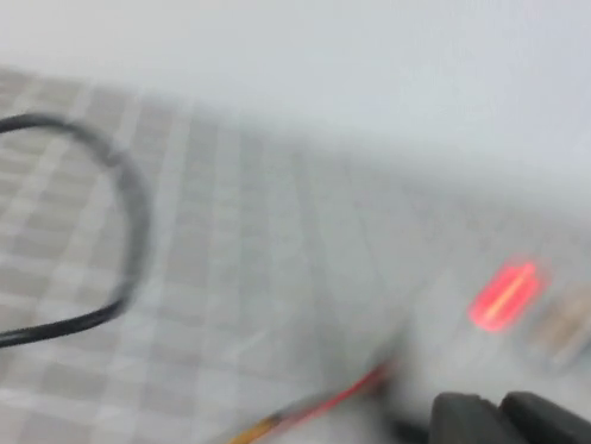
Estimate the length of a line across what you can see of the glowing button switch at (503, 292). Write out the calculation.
True size ≈ 2.1 cm
Edges: (490, 281), (523, 310)
Size in the image = √((523 - 490)² + (310 - 281)²) = 44 px
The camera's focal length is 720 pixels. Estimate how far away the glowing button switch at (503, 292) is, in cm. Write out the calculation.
Distance = focal length · true size / size in the image = 720 · 2.1 / 44 = 34.4 cm
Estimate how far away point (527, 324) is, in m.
0.364
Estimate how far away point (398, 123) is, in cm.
73.6
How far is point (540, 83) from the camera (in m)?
0.711
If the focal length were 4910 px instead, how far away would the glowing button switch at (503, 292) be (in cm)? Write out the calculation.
Distance = focal length · true size / size in the image = 4910 · 2.1 / 44 = 234.3 cm
